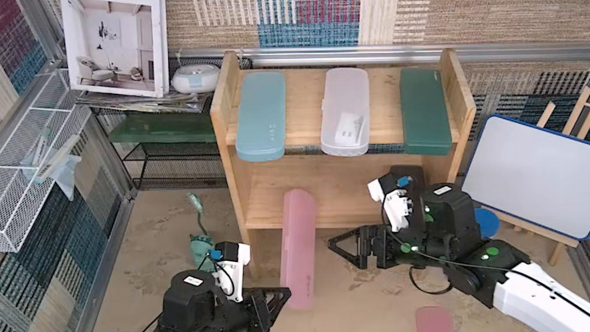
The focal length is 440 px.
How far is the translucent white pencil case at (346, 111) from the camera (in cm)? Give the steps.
True size ≈ 7.6 cm
Edge pixels: (322, 111), (369, 111)
Size in the image = 369 - 322 = 47 px
Depth = focal length · true size / size in the image = 440 · 7.6 / 47 = 71.1 cm
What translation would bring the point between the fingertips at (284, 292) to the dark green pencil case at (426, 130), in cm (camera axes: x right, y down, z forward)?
22.8, -26.4, -5.4
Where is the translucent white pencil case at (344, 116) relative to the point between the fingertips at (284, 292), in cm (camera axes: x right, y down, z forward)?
10.0, -28.7, -4.9
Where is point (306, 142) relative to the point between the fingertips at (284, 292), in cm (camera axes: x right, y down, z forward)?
3.9, -24.4, -5.7
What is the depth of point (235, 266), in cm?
68.3
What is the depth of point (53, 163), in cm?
78.3
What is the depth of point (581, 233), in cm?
99.1
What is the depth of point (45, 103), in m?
0.862
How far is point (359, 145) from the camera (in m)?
0.668
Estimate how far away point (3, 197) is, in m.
0.741
